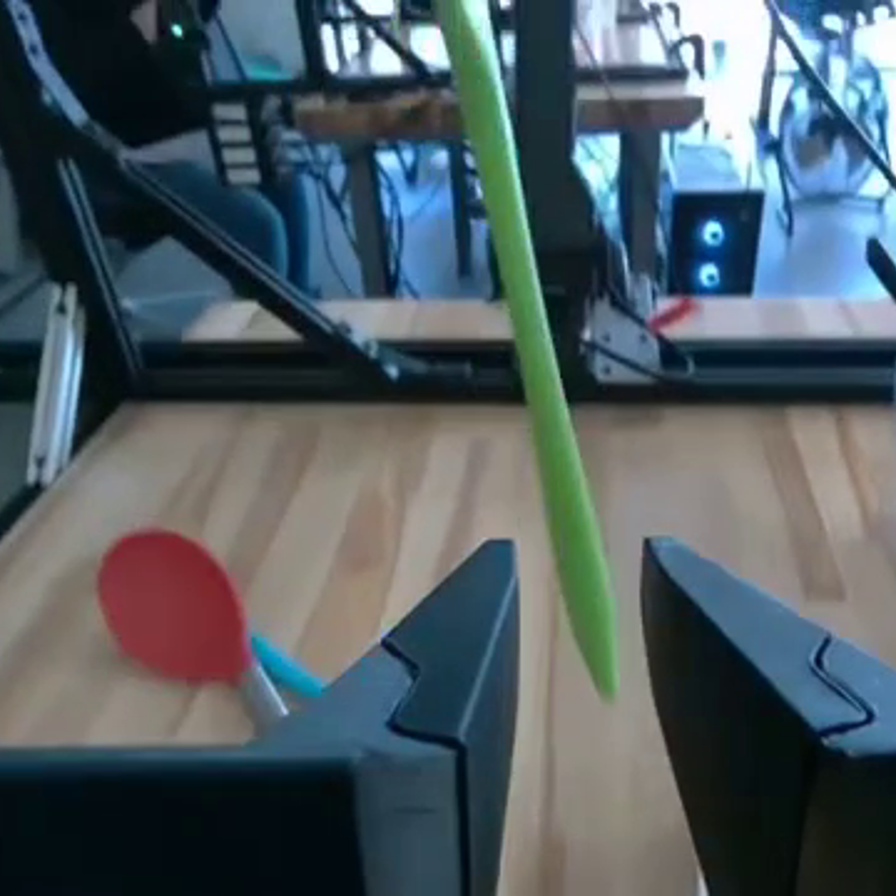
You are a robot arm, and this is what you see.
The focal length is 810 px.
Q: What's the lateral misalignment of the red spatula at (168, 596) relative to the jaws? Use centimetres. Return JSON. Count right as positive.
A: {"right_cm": -19.9}
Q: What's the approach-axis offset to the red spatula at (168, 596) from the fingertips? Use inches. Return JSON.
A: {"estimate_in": 11.1}
